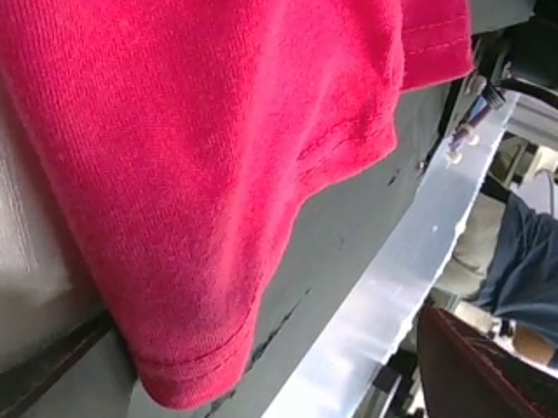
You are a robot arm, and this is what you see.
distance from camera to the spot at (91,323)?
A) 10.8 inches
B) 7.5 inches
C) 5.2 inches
C

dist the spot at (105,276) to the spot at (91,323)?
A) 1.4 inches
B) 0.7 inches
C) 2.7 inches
B

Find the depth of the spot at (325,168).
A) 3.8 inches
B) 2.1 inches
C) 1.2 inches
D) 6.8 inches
D

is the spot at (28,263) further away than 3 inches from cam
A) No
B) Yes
B

